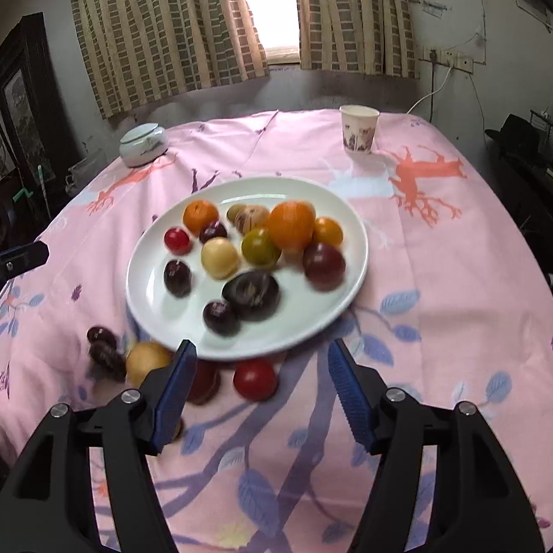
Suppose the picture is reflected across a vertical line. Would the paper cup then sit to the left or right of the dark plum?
left
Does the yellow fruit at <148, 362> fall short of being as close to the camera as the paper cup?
no
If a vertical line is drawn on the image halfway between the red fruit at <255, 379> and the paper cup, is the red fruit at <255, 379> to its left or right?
left
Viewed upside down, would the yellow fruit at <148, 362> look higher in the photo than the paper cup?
yes
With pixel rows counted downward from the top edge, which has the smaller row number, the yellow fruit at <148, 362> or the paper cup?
the paper cup
